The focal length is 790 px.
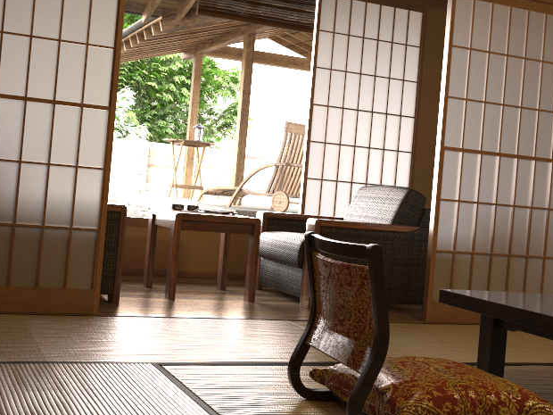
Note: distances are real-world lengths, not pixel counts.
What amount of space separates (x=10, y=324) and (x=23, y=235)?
3.02 meters

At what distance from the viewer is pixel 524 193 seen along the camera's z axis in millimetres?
8380

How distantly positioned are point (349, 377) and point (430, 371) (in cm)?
24

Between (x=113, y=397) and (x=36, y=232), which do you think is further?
(x=36, y=232)

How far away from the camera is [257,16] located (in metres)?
5.93

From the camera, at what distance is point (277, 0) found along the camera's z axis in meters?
6.00

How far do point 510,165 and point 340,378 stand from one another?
6.21m

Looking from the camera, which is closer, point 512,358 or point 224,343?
point 224,343

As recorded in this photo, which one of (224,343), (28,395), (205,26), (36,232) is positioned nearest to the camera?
(28,395)

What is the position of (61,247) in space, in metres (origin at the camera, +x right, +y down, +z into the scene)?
(-1.73, 0.32, 6.27)

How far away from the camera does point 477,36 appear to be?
26.4ft

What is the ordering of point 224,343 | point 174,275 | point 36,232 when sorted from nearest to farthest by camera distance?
point 224,343
point 174,275
point 36,232

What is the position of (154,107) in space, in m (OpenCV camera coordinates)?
(-2.94, -2.41, 18.84)

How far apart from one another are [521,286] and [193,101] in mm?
4783

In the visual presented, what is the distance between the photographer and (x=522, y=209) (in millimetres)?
8342

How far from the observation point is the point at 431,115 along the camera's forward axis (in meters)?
6.57

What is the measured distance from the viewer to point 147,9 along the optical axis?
7105 mm

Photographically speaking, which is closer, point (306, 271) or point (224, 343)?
point (224, 343)

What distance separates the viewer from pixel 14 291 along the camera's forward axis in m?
3.62

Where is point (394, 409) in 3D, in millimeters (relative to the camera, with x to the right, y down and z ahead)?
(316, 543, 2191)

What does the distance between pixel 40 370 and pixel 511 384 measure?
1500 millimetres

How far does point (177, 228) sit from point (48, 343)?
5.08 feet

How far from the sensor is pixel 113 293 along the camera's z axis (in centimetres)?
416
